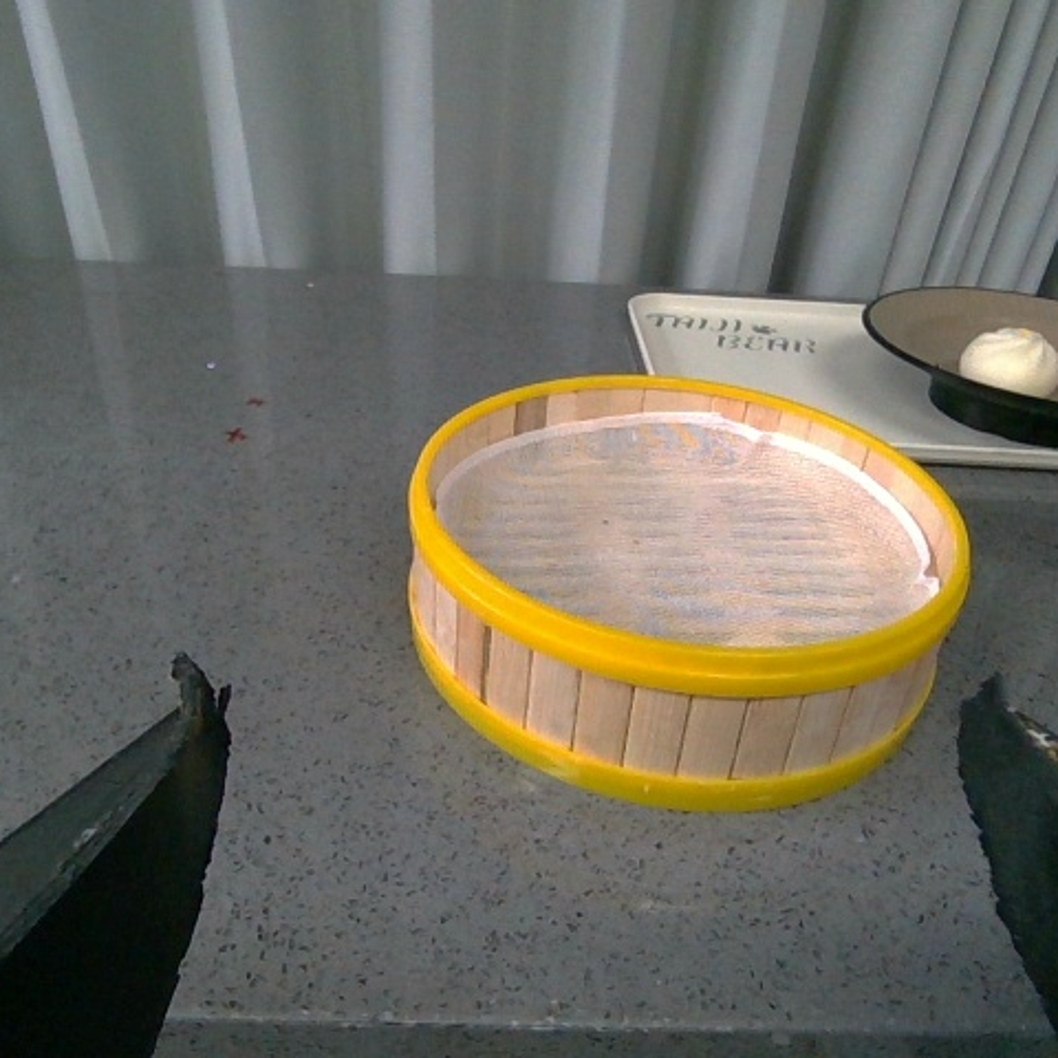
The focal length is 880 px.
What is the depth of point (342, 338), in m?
0.662
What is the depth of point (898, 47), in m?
0.677
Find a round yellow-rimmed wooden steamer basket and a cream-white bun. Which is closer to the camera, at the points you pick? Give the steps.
Round yellow-rimmed wooden steamer basket: at (627, 715), depth ≈ 28.0 cm
Cream-white bun: at (1008, 358), depth ≈ 54.5 cm
Comparison: 28.0 < 54.5
Answer: round yellow-rimmed wooden steamer basket
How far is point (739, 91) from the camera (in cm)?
70.9
